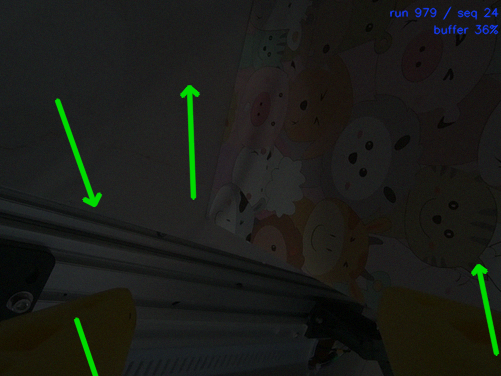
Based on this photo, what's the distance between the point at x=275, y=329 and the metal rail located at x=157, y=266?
24.3 cm
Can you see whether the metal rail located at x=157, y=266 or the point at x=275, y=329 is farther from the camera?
the point at x=275, y=329
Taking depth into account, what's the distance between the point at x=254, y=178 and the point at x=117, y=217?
11.2 cm
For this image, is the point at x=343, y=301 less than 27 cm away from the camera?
no
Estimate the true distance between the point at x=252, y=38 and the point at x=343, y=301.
47.7 cm
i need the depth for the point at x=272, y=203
23.9 cm
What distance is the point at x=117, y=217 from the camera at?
24.0 cm
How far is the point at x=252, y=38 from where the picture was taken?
26.3 cm
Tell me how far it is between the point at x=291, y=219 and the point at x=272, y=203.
2.2 cm
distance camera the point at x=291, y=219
22.4 cm
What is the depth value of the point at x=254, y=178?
25.3 cm
